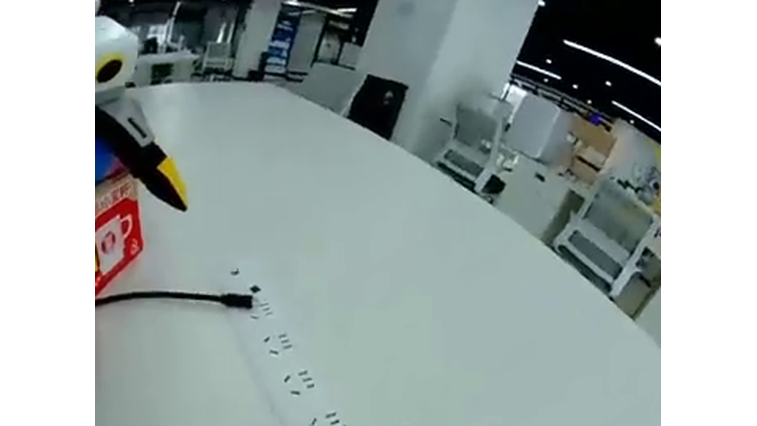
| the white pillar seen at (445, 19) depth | 8 feet |
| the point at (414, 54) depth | 9 feet |
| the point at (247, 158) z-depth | 2 feet |
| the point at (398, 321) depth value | 1 foot |
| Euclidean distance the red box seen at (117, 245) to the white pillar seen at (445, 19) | 9 feet |
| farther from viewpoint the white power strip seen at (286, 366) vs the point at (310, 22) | the point at (310, 22) |
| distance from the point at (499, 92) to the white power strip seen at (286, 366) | 11 feet |
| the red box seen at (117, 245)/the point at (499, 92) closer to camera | the red box seen at (117, 245) |
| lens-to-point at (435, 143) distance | 9 feet |
